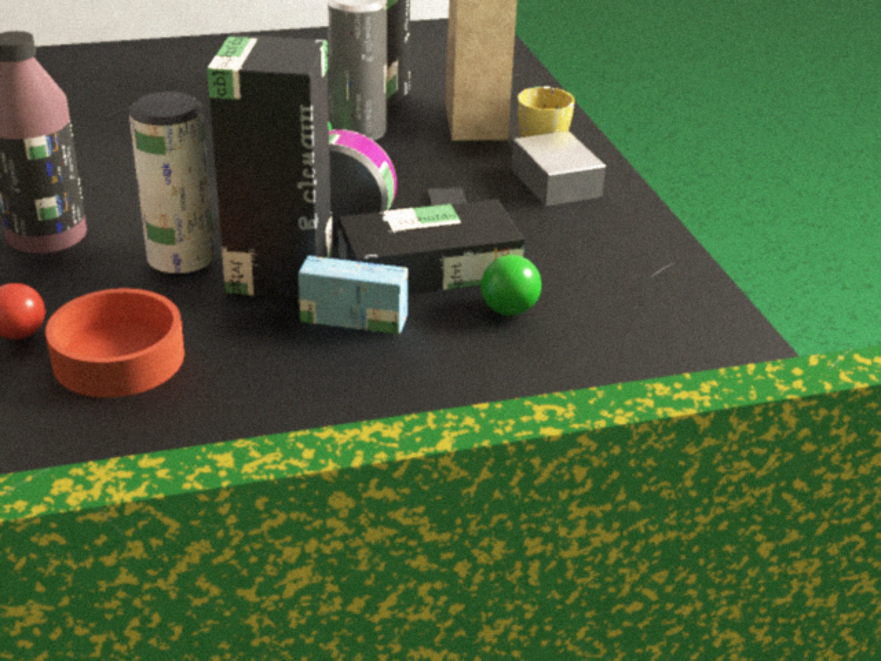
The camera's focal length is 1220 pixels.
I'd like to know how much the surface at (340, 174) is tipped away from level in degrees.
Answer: 90°
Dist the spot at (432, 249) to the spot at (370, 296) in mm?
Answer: 72 mm
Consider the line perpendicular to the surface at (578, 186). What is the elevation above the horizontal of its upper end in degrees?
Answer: 0°
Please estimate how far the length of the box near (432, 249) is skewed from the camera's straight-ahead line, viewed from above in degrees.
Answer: 73°
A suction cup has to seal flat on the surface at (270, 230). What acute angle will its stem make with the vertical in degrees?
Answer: 90°
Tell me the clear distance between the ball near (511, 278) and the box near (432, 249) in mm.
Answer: 16 mm
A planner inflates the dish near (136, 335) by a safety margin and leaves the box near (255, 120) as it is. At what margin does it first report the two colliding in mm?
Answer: 63 mm
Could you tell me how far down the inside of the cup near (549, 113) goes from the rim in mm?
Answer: 44 mm
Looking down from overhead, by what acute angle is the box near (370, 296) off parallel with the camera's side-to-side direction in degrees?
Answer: 10°
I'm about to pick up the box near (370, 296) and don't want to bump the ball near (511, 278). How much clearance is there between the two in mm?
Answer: 56 mm
